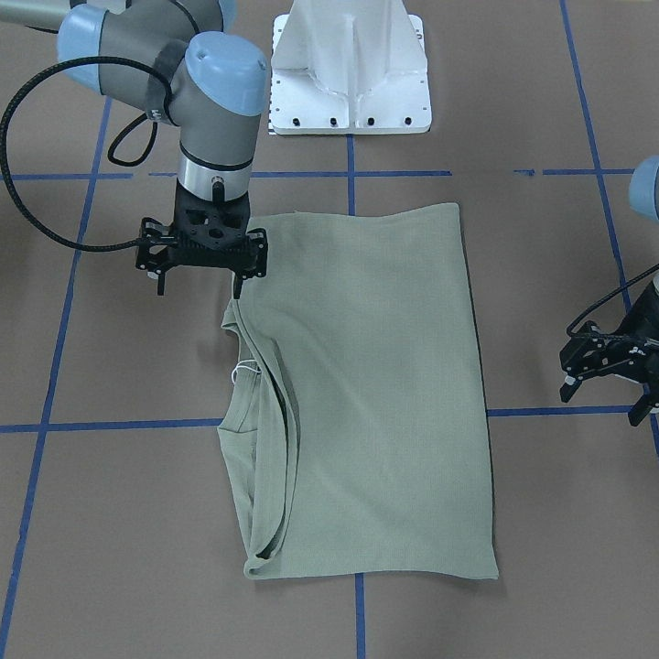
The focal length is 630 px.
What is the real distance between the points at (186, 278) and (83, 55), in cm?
36.8
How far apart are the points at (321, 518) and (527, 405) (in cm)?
30.8
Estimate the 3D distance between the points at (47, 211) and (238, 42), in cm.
52.2
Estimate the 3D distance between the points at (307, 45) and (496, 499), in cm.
75.3
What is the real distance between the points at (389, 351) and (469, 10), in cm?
71.0
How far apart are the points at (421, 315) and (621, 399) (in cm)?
29.6
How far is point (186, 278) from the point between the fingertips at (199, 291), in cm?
11.0
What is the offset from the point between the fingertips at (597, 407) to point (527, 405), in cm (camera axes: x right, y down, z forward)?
-6.5, 0.7, 9.2
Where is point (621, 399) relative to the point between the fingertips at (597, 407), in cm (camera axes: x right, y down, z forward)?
6.5, 0.0, 9.9
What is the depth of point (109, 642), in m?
0.712
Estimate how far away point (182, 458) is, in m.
0.806
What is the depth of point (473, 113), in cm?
106.5
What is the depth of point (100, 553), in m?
0.753
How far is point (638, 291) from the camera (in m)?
0.930
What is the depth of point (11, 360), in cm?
84.7
